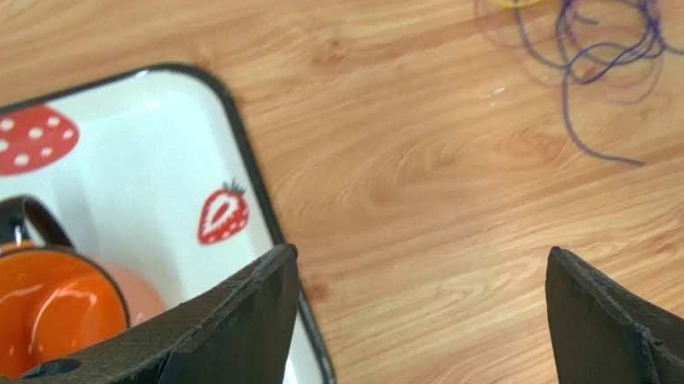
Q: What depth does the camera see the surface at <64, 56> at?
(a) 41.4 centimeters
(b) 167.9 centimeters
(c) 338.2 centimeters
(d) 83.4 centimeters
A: a
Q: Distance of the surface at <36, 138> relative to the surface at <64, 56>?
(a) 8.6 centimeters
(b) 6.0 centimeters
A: b
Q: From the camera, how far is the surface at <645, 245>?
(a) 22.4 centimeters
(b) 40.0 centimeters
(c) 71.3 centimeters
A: b
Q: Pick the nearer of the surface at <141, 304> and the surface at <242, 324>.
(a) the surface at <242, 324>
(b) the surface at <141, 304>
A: a
